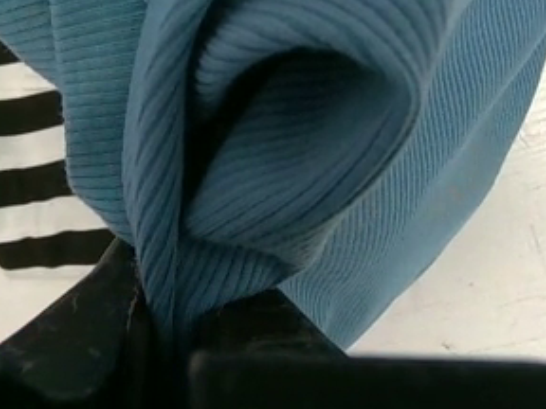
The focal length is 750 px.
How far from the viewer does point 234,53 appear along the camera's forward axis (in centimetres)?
8.5

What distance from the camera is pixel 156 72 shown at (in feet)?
0.276

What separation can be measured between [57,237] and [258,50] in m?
0.321

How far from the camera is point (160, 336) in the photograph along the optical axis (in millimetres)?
99

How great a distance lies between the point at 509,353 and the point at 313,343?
0.930 feet

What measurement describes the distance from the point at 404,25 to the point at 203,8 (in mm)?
23

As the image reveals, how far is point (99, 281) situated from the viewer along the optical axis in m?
0.106

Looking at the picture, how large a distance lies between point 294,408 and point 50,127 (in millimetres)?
367

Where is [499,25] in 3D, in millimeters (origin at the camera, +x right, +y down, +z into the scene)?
(46, -37, 152)

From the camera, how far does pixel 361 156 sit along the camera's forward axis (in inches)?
3.61

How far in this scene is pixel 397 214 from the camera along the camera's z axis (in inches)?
6.05

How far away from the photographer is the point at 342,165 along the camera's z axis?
92 mm

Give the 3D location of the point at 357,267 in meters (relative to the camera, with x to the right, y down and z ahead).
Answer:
(0.017, 0.013, 0.154)

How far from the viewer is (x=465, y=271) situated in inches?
13.66

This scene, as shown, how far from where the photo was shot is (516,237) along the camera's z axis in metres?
0.340

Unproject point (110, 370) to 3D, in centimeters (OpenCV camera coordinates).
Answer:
(-1.6, 1.6, 7.4)

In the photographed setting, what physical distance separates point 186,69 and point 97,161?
2.9 centimetres
